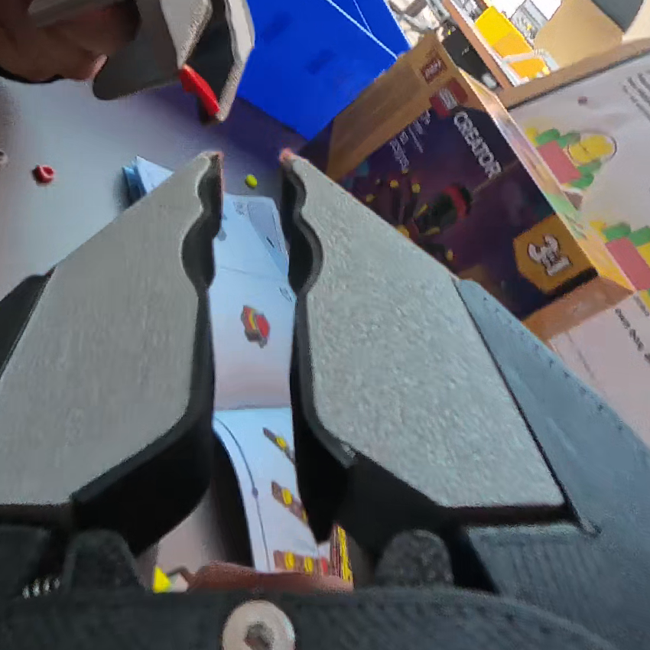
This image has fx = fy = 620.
the spot at pixel (35, 138) camera distance:
265 mm
camera-nearest of the spot at pixel (539, 79) and the spot at pixel (389, 391):
the spot at pixel (389, 391)
camera range to the spot at pixel (537, 169):
349 mm
the spot at pixel (3, 516) range from camera:
64 mm
the spot at pixel (406, 221) range from camera:
373 mm
